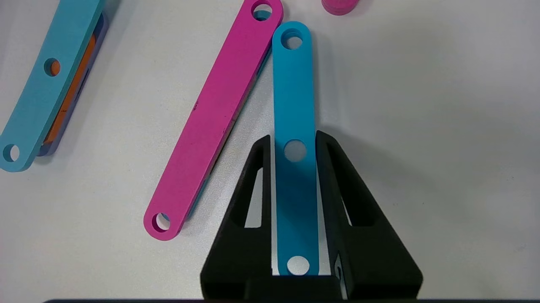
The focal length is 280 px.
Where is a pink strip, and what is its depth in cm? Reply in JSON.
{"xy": [241, 57], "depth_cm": 12.7}
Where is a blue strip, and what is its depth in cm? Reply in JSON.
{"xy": [297, 221], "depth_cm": 12.6}
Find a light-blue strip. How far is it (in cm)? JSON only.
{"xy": [77, 14], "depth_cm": 13.6}
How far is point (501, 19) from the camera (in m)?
0.12
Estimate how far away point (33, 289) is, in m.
0.16
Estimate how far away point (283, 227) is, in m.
0.13
